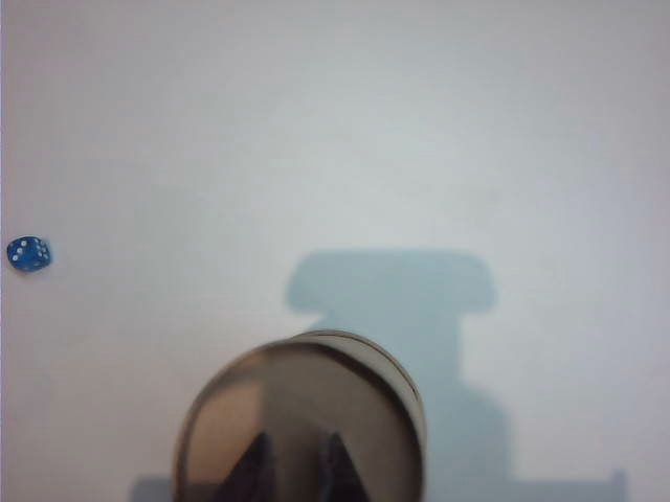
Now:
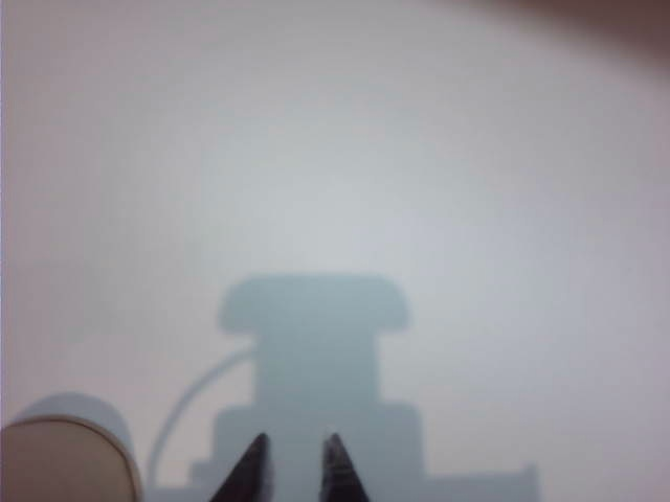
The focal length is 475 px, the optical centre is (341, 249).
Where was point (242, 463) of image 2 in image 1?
on the gripper
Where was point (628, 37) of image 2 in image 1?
out of view
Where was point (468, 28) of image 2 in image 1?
out of view
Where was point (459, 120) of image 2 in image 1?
out of view
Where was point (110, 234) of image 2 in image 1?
[409, 159]
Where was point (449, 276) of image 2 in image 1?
out of view
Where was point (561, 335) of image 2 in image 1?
out of view
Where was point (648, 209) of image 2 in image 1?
out of view
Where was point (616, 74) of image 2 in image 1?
out of view
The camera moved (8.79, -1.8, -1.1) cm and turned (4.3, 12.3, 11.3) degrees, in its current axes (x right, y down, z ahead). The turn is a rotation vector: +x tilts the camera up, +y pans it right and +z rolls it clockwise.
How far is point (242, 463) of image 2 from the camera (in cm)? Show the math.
Same point in image 1: it moves with the camera, so can't triangulate
Estimated depth ≈ 8.2 cm
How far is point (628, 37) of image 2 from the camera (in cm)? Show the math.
Same point in image 1: out of view, so can't triangulate
Estimated depth ≈ 31.2 cm
